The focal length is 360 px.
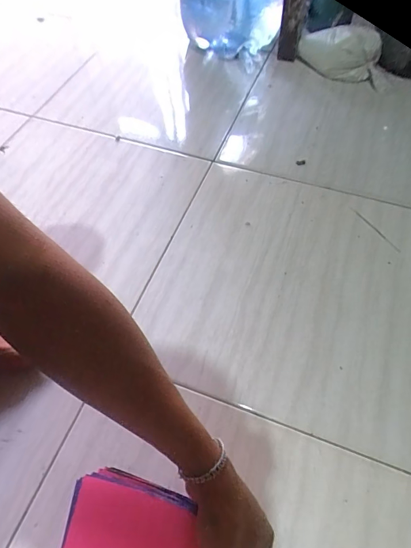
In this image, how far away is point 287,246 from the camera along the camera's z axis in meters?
0.55

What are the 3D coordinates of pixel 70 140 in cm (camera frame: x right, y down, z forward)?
(-26.7, -26.5, 71.4)

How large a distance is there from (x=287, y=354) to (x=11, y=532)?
362mm

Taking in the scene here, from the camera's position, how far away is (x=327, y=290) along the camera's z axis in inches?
20.26

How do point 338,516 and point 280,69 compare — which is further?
point 280,69

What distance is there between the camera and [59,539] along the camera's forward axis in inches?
14.61

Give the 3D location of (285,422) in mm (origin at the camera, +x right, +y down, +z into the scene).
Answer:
(95, 176, 425)

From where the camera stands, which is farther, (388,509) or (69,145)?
(69,145)

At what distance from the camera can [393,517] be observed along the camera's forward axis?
37.1cm

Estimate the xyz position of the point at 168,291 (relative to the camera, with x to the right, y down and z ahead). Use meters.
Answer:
(-0.054, 0.026, 0.524)

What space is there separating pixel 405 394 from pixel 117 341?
1.191 feet

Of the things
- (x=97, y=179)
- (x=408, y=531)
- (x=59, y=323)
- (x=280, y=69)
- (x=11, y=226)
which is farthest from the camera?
(x=280, y=69)

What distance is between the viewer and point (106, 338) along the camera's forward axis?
0.26m

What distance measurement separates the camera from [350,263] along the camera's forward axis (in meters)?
0.54

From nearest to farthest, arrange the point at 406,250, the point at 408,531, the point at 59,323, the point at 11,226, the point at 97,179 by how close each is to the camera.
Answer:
1. the point at 11,226
2. the point at 59,323
3. the point at 408,531
4. the point at 406,250
5. the point at 97,179

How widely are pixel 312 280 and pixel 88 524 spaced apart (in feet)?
1.31

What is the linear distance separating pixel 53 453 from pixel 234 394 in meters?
0.22

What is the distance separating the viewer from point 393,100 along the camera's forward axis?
2.525 feet

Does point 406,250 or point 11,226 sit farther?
point 406,250

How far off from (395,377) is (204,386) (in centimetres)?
23.6

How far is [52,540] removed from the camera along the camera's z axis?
1.214 feet

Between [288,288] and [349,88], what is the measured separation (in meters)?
0.55

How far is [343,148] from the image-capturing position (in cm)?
68.7
